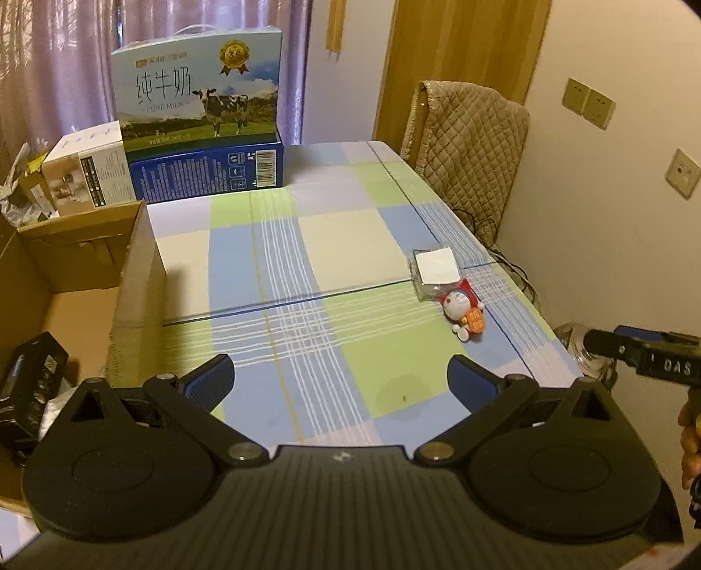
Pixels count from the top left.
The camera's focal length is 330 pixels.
The range from the camera to the spot at pixel column 525, row 131 is 0.83 m.
Along the camera's viewing axis, the spot at pixel column 432, row 422 is 0.32 m out.
From the spot at pixel column 605, row 288 to the spot at pixel column 125, row 102 it is 1.15 m.
From the camera's viewpoint, the closer of the spot at pixel column 313, row 40 and the spot at pixel column 578, row 122 is the spot at pixel column 578, row 122.
Depth-wise, of the spot at pixel column 605, row 288 and the spot at pixel column 157, row 187, the nearer is the spot at pixel column 157, row 187.
